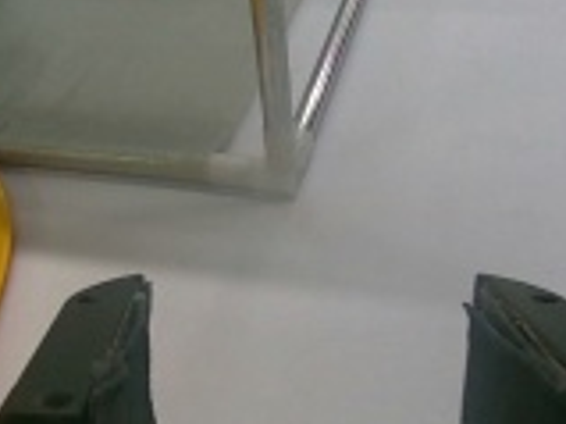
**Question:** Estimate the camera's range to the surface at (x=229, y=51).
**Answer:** 35.6 centimeters.

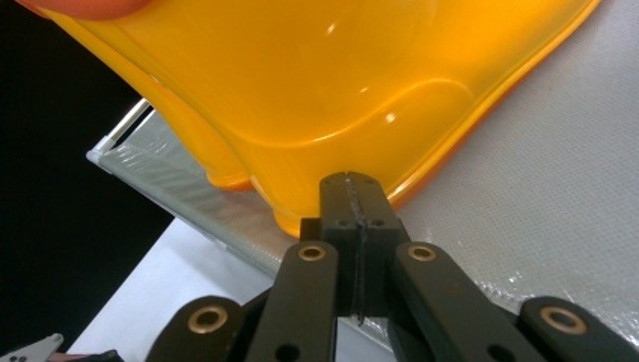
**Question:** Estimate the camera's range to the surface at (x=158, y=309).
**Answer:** 42.2 centimeters.

